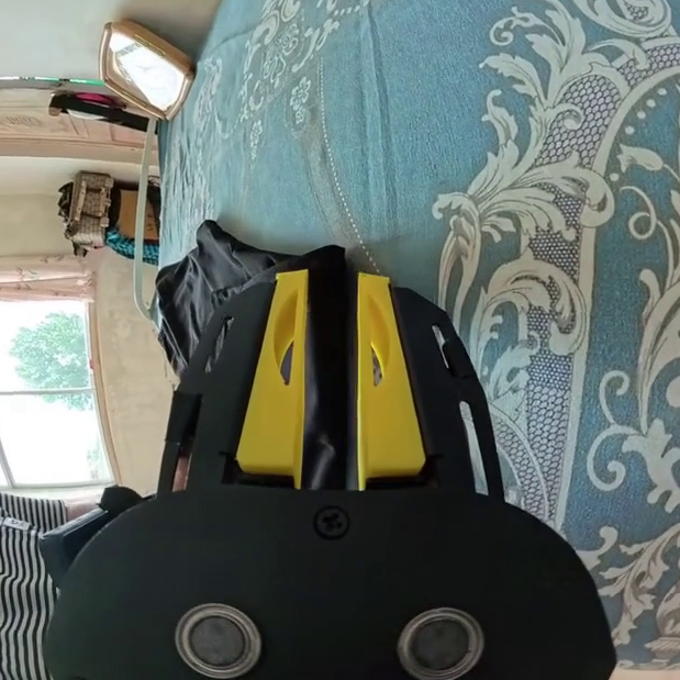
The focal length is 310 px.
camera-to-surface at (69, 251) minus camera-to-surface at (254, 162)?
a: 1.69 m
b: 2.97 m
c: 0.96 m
a: 1.69 m

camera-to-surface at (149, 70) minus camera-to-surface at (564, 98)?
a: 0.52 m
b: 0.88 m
a: 0.52 m

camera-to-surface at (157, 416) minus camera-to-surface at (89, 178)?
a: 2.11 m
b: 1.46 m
b: 1.46 m

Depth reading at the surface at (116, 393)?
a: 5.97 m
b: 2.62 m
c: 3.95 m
b: 2.62 m

